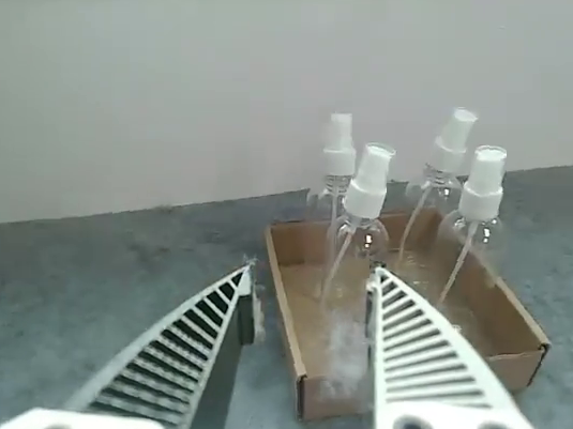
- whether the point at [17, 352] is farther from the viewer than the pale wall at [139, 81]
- no
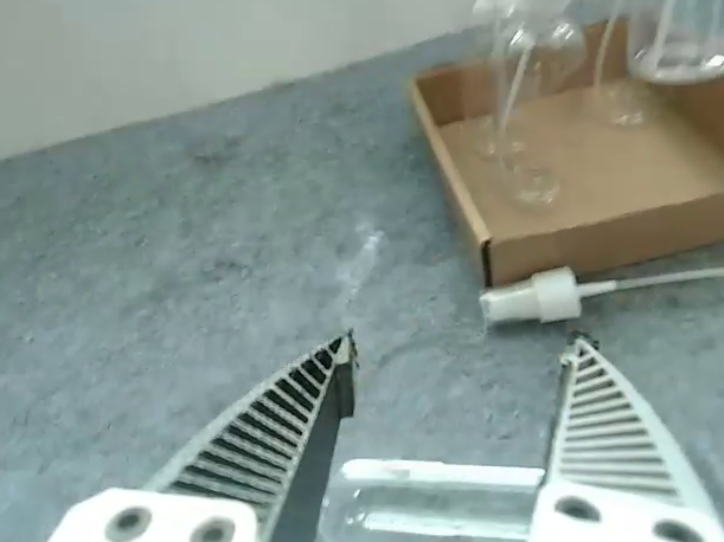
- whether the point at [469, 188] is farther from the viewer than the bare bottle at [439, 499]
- yes
